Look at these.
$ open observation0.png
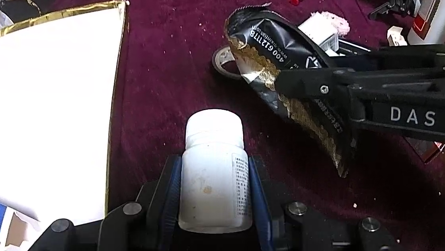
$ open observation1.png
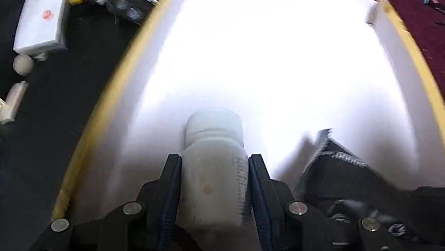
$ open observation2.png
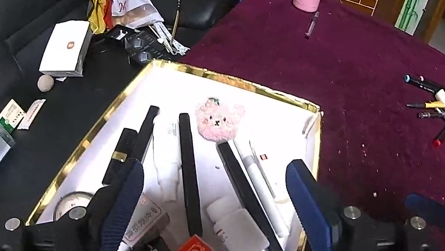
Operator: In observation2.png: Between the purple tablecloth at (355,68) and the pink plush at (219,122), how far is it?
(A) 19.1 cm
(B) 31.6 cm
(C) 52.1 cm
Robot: (B) 31.6 cm
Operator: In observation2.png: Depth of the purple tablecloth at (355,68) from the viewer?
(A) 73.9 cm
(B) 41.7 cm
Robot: (B) 41.7 cm
